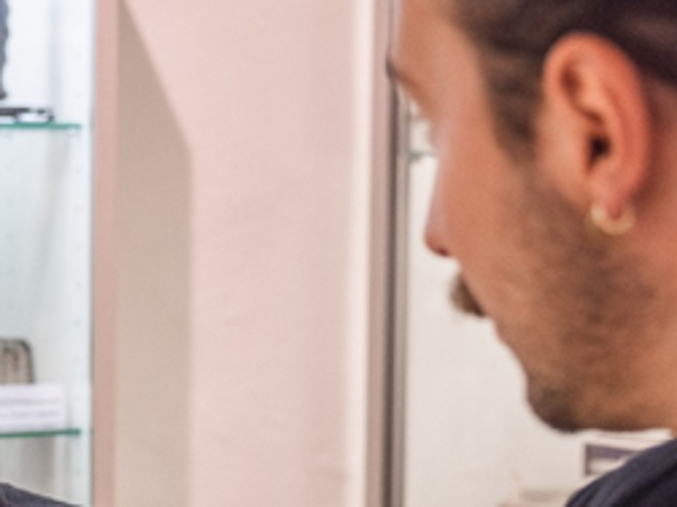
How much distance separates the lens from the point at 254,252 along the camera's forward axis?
3.05 meters

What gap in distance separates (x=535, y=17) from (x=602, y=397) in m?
0.21

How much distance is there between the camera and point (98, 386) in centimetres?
241

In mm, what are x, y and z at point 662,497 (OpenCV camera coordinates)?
(214, 163, 1037)

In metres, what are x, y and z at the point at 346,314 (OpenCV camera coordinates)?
(0.02, 0.12, 3.10)

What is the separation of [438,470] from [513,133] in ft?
6.98

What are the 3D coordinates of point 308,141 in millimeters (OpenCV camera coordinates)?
(-61, -220, 3076)

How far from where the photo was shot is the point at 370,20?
10.1ft

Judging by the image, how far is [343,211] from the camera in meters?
3.10

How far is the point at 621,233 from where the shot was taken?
2.64 feet

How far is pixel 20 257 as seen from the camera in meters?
2.61

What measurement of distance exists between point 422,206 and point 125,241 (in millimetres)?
571

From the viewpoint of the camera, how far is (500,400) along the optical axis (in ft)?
9.07

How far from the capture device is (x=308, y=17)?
3.08 m

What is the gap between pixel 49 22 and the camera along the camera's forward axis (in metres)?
2.59

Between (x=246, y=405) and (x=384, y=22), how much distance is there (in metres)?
0.80

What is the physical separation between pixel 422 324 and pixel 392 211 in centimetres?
23

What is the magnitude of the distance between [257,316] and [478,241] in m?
2.20

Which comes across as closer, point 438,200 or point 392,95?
point 438,200

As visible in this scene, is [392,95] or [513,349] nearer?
[513,349]
